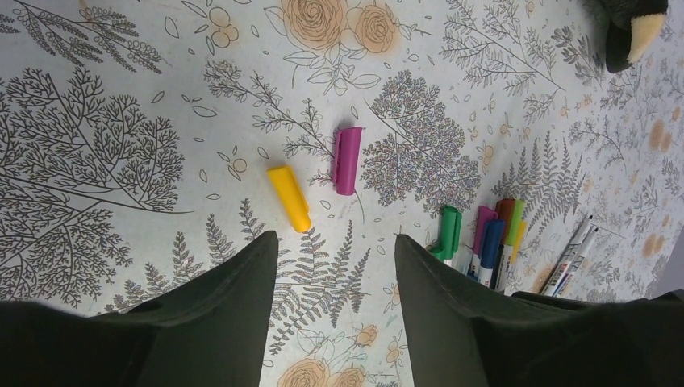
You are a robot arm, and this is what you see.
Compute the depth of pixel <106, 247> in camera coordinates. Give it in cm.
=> 16.1
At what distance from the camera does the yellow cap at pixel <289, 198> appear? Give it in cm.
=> 19.3
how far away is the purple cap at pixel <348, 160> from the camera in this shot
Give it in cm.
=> 20.6
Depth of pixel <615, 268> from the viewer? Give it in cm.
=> 47.7
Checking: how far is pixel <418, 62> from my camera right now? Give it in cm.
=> 22.8
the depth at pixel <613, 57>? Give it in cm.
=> 32.3
